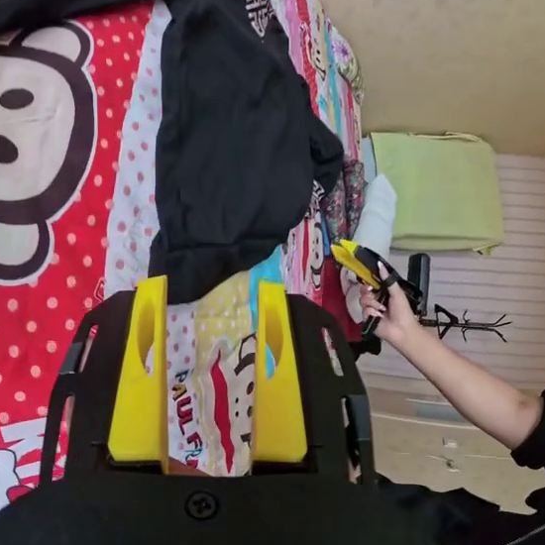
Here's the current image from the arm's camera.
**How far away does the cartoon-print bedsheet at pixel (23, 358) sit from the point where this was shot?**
It's about 12.2 centimeters away.

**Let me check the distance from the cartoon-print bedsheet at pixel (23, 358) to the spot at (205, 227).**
Looks like 20.0 centimeters.

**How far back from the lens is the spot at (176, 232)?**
Depth: 24.1 centimeters.

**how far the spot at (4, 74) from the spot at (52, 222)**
approx 11.0 centimeters

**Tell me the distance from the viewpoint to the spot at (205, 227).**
The depth is 27.2 centimeters.

